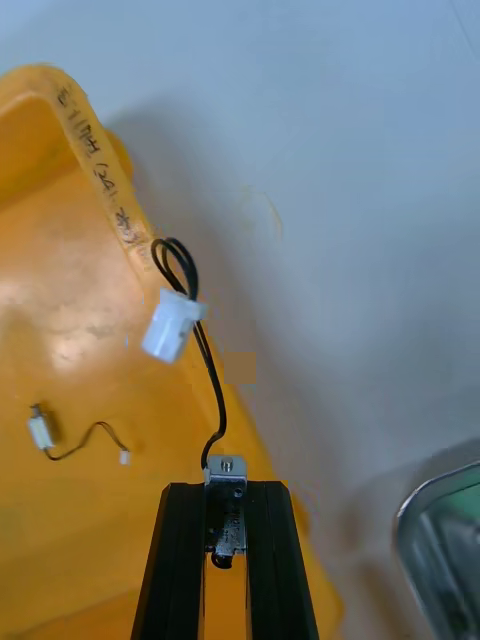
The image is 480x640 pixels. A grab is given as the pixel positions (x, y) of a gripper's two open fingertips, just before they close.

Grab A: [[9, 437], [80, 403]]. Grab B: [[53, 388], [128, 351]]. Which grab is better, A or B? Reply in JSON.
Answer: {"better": "A", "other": "misses"}

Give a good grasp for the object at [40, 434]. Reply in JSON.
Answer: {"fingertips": [[23, 429], [67, 415]]}

